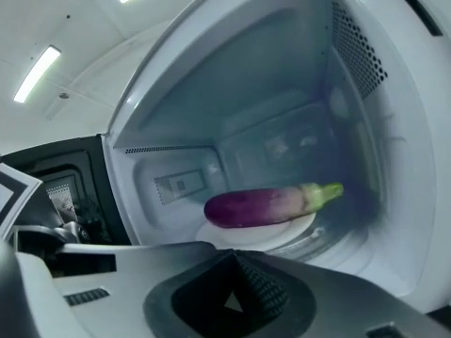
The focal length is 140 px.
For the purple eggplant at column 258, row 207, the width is 3.9 centimetres.
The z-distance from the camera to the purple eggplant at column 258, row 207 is 15.2 centimetres.
